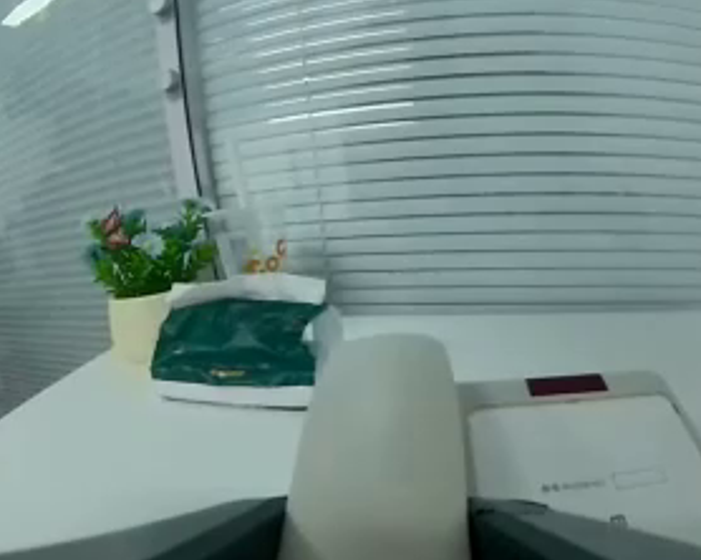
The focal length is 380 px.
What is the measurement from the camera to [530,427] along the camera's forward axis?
144 millimetres

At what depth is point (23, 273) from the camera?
2.233 feet

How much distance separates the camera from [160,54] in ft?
1.455

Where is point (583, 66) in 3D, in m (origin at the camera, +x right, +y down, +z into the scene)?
(0.253, -0.242, 0.352)

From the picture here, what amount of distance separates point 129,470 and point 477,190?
17.10 inches

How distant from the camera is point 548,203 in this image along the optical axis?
40.5 centimetres

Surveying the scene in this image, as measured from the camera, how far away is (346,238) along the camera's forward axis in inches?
19.09

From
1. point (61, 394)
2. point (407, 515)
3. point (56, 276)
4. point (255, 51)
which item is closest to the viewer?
point (407, 515)

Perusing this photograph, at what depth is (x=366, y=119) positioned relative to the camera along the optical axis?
435 millimetres

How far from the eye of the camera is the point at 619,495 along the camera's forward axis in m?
0.107

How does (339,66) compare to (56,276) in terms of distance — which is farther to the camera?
(56,276)

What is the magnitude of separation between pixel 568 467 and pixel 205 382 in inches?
10.87

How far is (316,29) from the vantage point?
0.417 metres

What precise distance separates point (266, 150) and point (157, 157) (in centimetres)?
16.8

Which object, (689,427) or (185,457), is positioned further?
(185,457)

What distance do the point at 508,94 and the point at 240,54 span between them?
1.084 feet

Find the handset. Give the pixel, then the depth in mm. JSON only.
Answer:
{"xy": [374, 505], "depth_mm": 86}

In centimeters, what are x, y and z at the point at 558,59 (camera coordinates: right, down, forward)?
(22.5, -24.9, 35.8)
